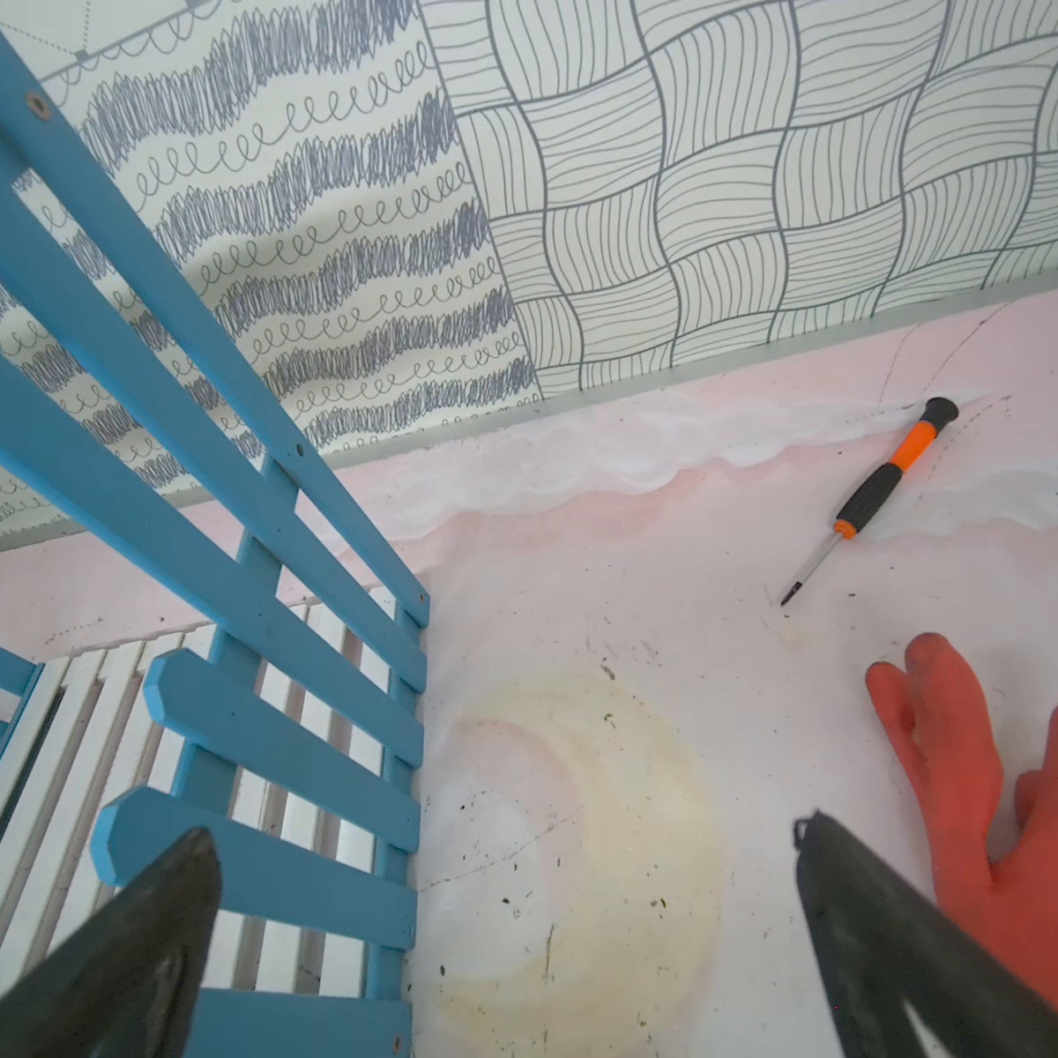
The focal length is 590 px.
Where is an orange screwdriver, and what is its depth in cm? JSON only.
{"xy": [864, 501], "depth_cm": 30.3}
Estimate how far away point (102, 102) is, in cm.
31.5
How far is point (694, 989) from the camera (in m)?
0.224
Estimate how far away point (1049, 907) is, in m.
0.185
